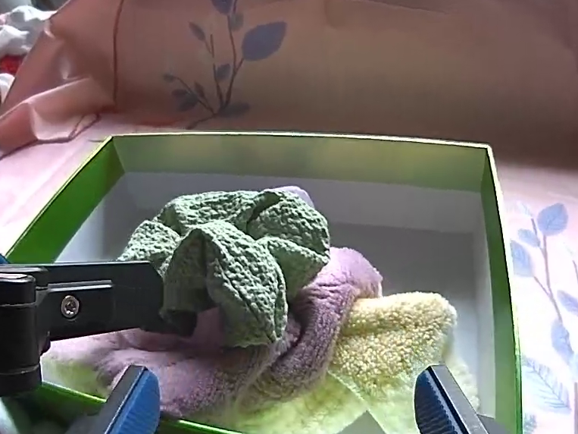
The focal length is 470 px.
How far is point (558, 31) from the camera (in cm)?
34.7
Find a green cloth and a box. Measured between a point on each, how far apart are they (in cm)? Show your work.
Green cloth: pixel (240, 253), depth ≈ 17.3 cm
Box: pixel (417, 205), depth ≈ 30.5 cm
Difference across the image ≈ 10.8 cm
Depth difference = 30.5 - 17.3 = 13.2 cm
Straight-line distance = √(difference across the image² + depth difference²) = √(10.8² + 13.2²) = 17.1 cm
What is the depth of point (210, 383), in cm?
16.6
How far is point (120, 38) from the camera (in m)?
0.504
